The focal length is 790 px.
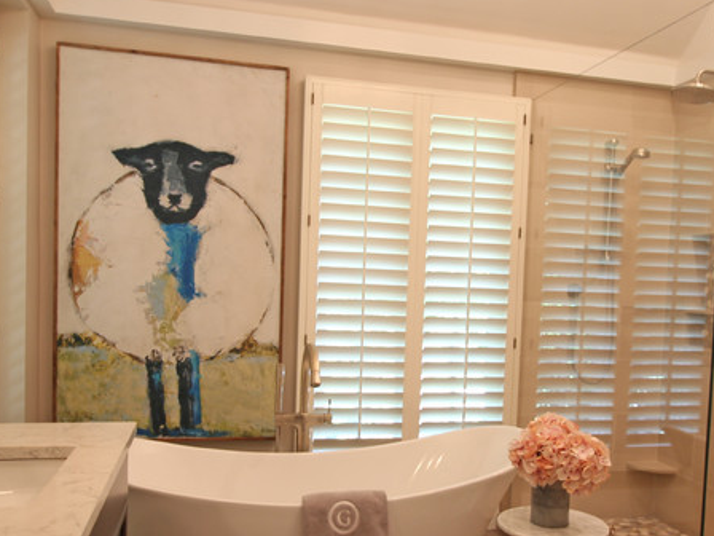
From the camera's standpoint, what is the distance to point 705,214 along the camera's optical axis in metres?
2.68

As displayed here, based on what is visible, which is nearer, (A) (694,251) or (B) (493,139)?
(A) (694,251)

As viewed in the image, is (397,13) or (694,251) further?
(397,13)

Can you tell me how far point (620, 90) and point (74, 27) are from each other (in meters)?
2.31

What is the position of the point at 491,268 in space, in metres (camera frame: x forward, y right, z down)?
(3.80, 0.65, 0.01)

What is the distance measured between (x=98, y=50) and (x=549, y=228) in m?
2.12

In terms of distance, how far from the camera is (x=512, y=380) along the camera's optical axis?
12.5 feet

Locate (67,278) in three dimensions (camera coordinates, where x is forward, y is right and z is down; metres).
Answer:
(3.43, -1.22, 0.05)

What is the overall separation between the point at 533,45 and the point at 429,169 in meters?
0.83

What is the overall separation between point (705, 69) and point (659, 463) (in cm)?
139

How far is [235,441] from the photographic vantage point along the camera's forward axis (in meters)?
3.59

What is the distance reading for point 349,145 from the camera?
12.0 ft

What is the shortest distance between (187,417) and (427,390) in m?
1.11

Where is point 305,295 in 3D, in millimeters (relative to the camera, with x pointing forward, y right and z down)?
(3623, -229, 134)

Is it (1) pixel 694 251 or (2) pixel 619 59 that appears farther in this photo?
(2) pixel 619 59

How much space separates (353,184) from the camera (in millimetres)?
3670

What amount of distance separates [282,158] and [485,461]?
5.25ft

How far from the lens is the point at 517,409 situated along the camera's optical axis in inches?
150

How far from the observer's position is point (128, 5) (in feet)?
11.4

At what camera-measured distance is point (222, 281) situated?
356 centimetres

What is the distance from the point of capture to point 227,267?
140 inches
